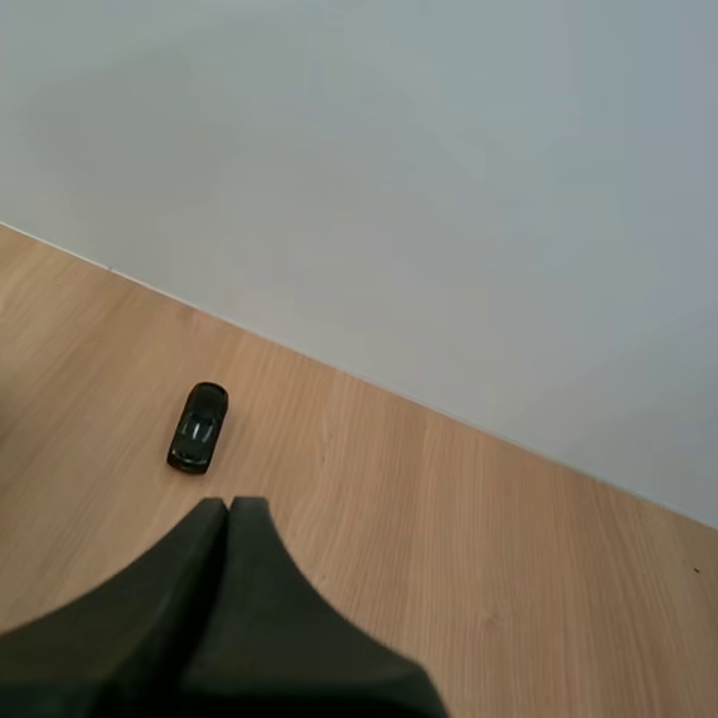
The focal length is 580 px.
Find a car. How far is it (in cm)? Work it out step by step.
Position in the image: (207, 407)
Endpoints: (179, 421), (219, 434)
Size in pixels = sqrt((219 - 179)**2 + (434 - 421)**2) = 42 px
Real size ~ 2.7 cm
Depth = focal length * real size / size in pixels = 580 * 2.7 / 42 = 37.3 cm
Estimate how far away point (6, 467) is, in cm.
33.3
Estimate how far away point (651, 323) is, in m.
0.39
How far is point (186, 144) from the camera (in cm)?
38.9
